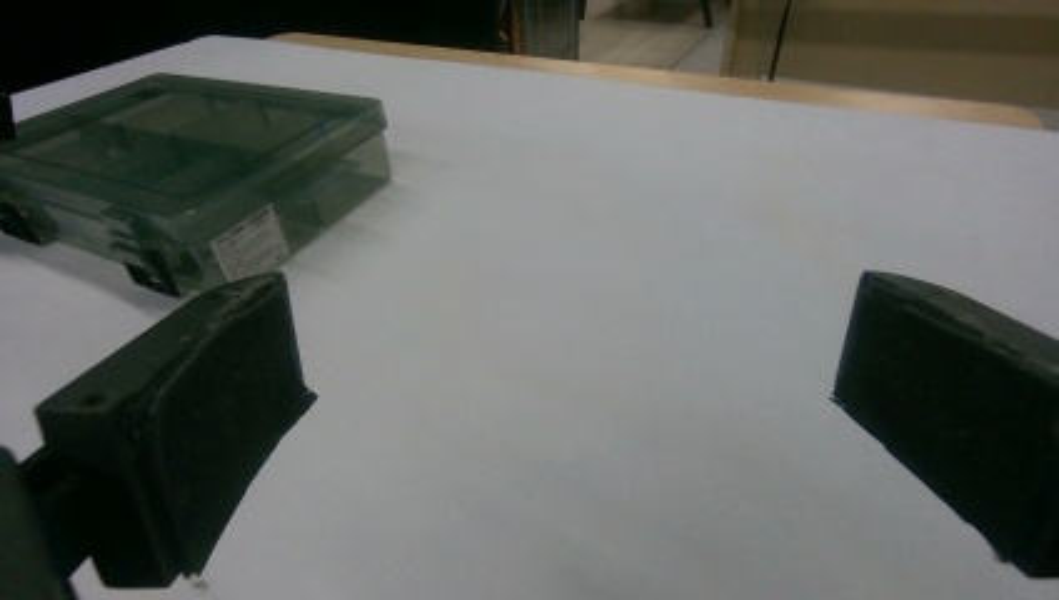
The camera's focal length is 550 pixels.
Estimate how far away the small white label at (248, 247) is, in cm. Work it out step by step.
True size ≈ 3.1 cm
Opposite edges: (221, 261), (281, 231)
Size in the image = √((281 - 221)² + (261 - 231)²) = 67 px
Distance = focal length × true size / size in the image = 550 × 3.1 / 67 = 25.4 cm
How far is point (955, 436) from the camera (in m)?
0.070
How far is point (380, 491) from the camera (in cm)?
17.0
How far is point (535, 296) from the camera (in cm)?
23.9
